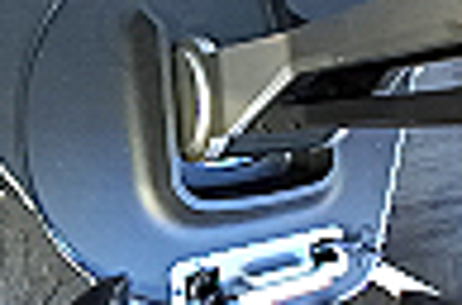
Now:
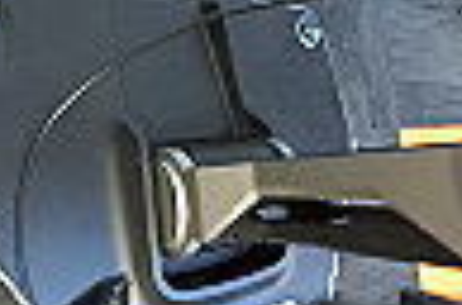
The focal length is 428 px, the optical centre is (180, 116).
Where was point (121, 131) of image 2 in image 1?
[139, 19]
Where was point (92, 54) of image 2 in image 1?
out of view
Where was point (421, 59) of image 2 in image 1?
out of view
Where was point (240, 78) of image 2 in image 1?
out of view
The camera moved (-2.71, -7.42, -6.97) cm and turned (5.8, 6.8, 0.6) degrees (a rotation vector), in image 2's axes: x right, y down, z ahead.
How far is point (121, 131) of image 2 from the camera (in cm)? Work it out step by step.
Match in image 1: (139, 19)
Lens distortion: small
Without the rotation = (139, 19) rotated by (-5.8, -6.8, -0.6) degrees = (87, 63)
Parallax in y = 63 - 131 = -68 px
Pixels from centre = 63 - 116 = -53 px
Depth = (focal length × move down - pixels from centre × move ahead) / parallax = (428 × (-7.42) - (-53) × (-6.97)) / (-68) = (-3175.76 - 369.41) / (-68) = -3545.17 / (-68) = 52.1 cm
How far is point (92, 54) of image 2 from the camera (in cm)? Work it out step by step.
Match in image 1: out of view, so can't triangulate
Depth by eye ≈ 55.6 cm
